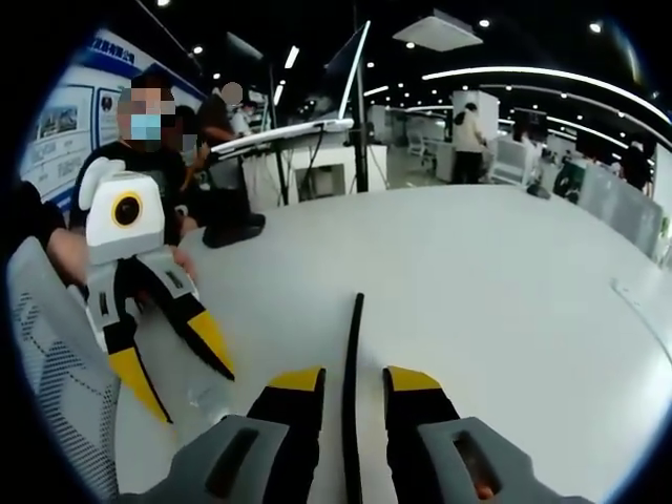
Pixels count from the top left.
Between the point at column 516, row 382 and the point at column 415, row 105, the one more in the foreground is the point at column 516, row 382.
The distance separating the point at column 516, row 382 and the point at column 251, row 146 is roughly 46.8 cm.
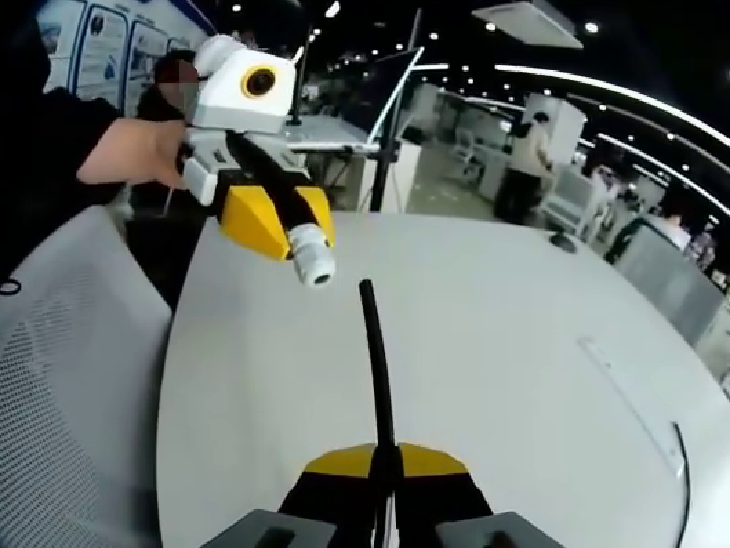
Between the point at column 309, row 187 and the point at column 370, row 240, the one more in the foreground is the point at column 309, row 187.
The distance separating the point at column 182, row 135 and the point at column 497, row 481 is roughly 38.1 cm.
